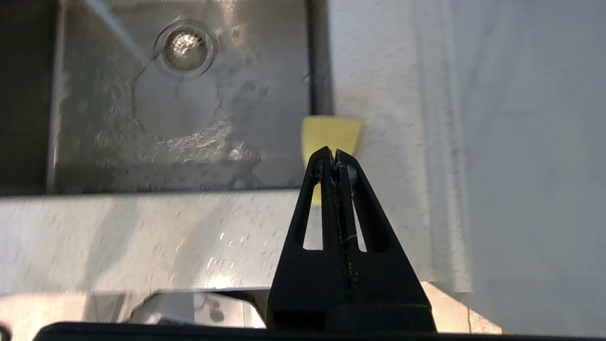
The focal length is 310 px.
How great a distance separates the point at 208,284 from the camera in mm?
320

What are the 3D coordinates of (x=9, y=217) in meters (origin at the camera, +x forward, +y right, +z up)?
(0.330, -0.323, -0.049)

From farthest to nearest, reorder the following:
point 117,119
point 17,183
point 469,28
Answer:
point 117,119 → point 17,183 → point 469,28

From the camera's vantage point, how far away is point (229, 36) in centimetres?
60.3

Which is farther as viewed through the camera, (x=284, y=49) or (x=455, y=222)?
(x=284, y=49)

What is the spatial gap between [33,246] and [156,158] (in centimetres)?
26.2

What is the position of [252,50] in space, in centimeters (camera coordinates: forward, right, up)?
(59.8, -10.3, 24.0)

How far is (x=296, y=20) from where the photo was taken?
60.5 cm

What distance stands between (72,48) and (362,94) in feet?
1.877

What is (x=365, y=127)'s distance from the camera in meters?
0.337

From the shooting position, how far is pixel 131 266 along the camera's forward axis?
0.323 meters

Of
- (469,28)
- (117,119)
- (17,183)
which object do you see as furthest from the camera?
(117,119)

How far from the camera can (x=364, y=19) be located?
1.167ft

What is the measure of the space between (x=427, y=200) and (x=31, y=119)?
61.2 cm

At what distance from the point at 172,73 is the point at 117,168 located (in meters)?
0.207

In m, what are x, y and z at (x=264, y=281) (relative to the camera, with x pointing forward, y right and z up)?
(0.319, -0.042, -0.114)

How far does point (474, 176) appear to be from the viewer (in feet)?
0.901

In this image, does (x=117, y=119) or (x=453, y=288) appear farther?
(x=117, y=119)

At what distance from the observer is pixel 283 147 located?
56.7cm

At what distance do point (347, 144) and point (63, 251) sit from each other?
32.6 centimetres

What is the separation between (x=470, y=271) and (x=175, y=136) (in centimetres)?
51.8

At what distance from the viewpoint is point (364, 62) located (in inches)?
13.68
